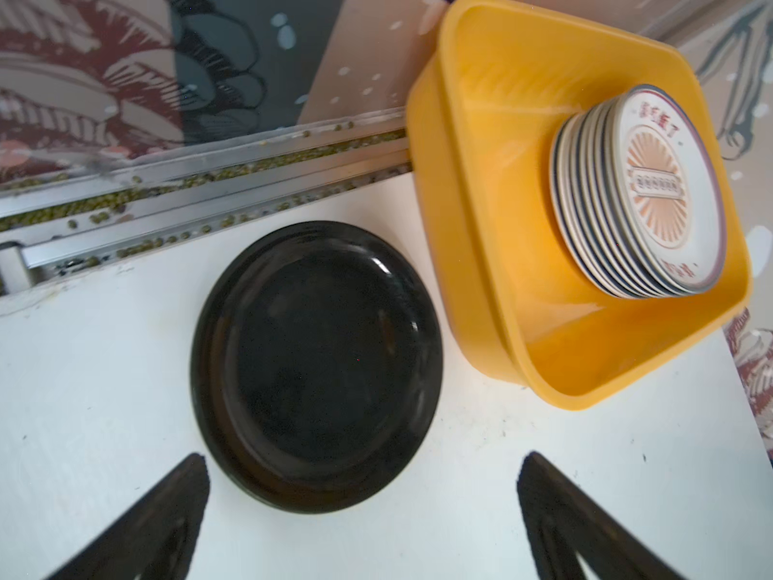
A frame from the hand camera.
which way should the gripper go, right or left, to line up with the black plate @ (320,359)? Answer: Left.
To reach the black plate @ (320,359), does the yellow bin @ (525,65) need to go left or right, judging by the image? Answer: Left.
To steer the gripper toward the yellow bin @ (525,65), which vertical direction in the image is correct? Answer: Up.
